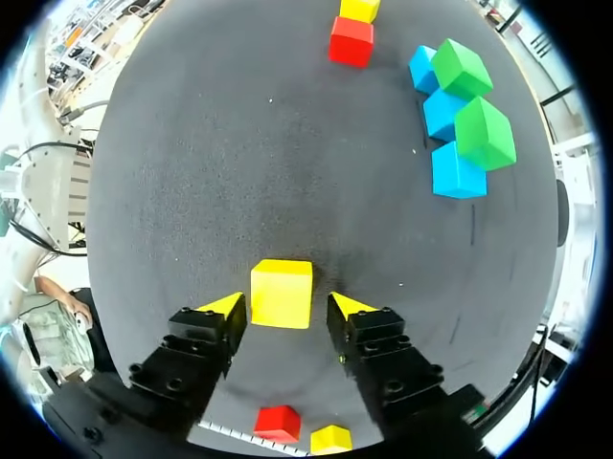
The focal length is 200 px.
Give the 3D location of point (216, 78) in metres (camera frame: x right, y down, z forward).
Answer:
(-0.062, -0.116, 0.123)

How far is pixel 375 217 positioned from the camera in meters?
0.116

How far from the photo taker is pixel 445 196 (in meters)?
0.111

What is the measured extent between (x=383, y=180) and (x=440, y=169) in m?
0.041

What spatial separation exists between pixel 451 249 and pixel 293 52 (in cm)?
19.2

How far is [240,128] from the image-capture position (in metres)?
0.122

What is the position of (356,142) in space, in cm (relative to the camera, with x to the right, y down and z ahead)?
(4.0, -5.1, 11.6)

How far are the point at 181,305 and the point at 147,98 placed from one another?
0.193 m

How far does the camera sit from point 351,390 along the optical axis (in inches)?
4.67

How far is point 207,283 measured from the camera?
0.126 metres

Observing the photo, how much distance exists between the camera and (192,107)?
0.125 meters

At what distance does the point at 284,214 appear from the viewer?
0.121 m

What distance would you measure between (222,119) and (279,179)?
0.062 metres

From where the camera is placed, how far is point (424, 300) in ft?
0.373

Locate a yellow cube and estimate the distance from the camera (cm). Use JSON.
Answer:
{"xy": [283, 294], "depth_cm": 9.1}
